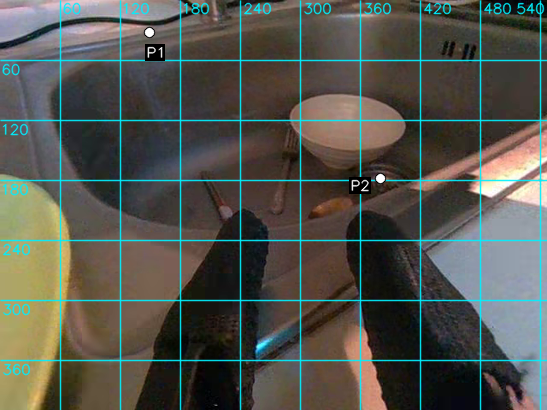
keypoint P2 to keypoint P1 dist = 37 cm
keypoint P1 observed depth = 44 cm
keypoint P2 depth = 50 cm
